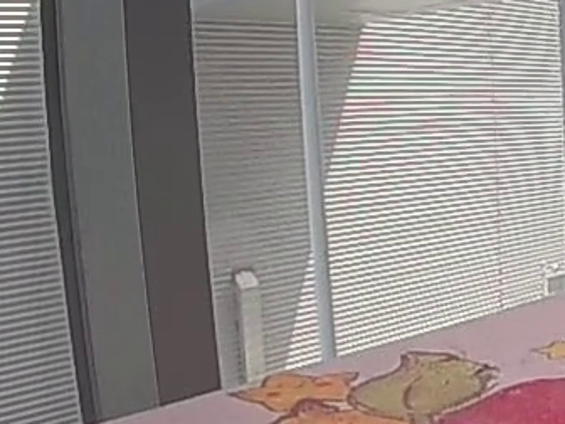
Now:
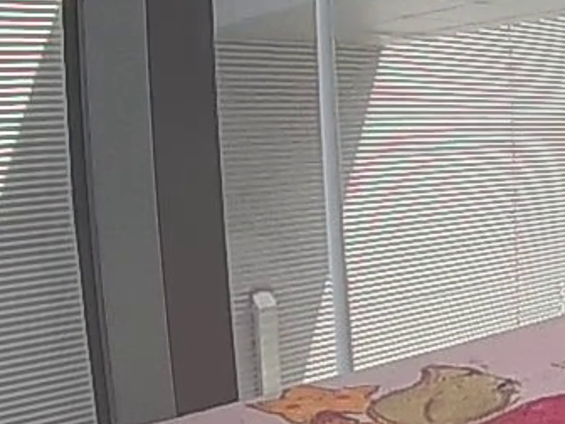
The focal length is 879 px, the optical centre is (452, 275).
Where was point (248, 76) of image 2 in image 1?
[225, 58]
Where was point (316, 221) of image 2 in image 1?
[295, 202]
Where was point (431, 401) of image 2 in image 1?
[409, 388]
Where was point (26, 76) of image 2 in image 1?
[4, 59]
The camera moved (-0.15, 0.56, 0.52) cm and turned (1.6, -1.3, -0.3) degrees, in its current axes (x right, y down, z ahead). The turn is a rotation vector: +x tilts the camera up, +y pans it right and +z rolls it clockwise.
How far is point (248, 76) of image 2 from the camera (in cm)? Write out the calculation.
Match in image 1: (225, 58)
Lens distortion: too large to triangulate
Depth ≈ 92.4 cm
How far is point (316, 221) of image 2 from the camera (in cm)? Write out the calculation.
Match in image 1: (295, 202)
Lens distortion: small
Corrected for the turn = (295, 202) rotated by (-1.6, 1.3, 0.3) degrees = (316, 226)
Disparity in y = 226 - 221 = 5 px, too small to triangulate
Depth ≈ 101.4 cm
